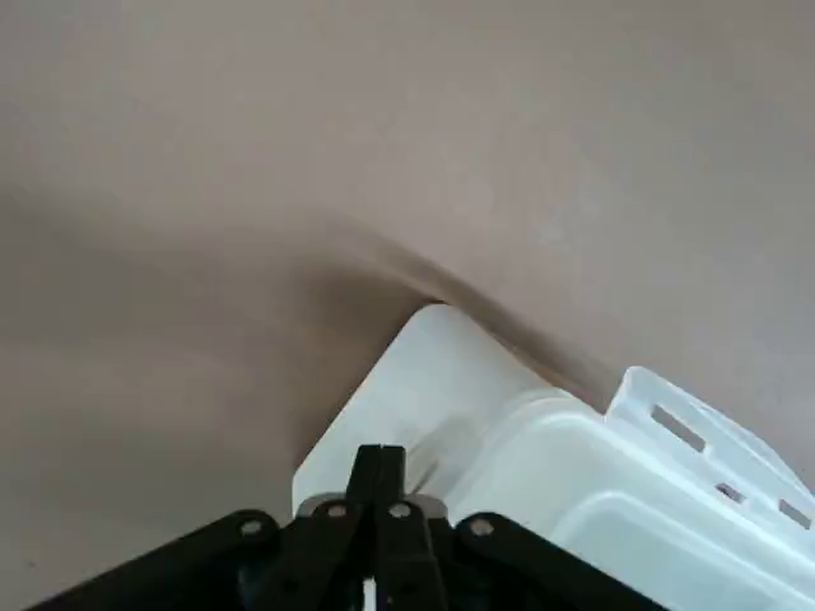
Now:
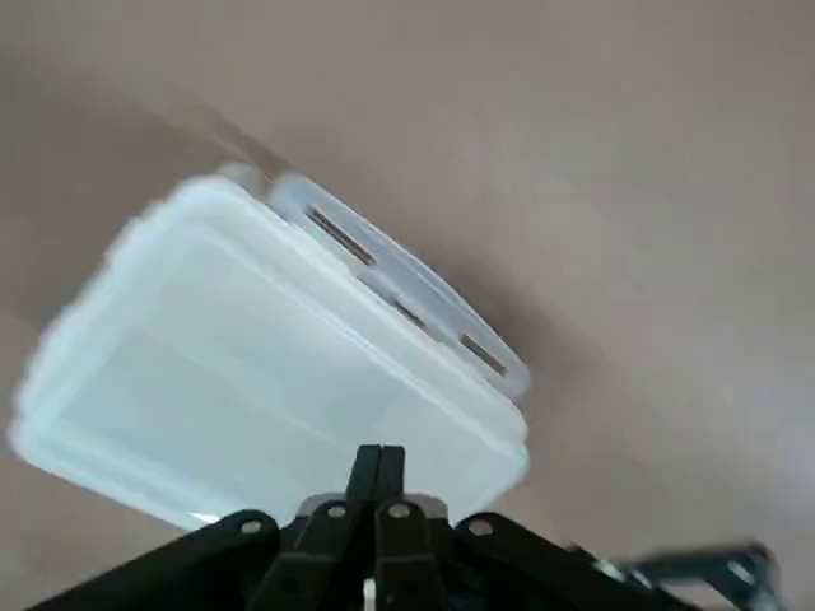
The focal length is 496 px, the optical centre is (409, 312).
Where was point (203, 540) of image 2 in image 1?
on the gripper
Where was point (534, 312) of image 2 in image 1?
[727, 401]
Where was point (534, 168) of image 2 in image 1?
[738, 254]
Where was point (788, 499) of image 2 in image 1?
out of view
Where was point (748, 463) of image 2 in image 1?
out of view
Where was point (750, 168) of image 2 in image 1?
out of view
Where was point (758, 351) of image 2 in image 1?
out of view
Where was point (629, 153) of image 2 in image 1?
out of view
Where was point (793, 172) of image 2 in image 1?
out of view
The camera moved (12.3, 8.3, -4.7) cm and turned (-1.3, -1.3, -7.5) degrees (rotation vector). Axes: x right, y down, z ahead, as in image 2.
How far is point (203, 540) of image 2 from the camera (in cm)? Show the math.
Match in image 1: it moves with the camera, so can't triangulate
Depth by eye ≈ 9.9 cm
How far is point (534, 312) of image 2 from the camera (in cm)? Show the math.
Match in image 1: (727, 401)
Lens distortion: small
With the camera's turn undone = (727, 401) rotated by (1.3, 1.3, 7.5) degrees = (728, 432)
Disparity in x = 728 - 534 = 194 px
Pixels from centre = 728 - 409 = 319 px
Depth = (focal length · move right - pixels from centre · move ahead) / disparity = (496 · 12.3 - 319 · (-4.7)) / 194 = (6100.8 - (-1499.3)) / 194 = 7600.1 / 194 = 39.2 cm
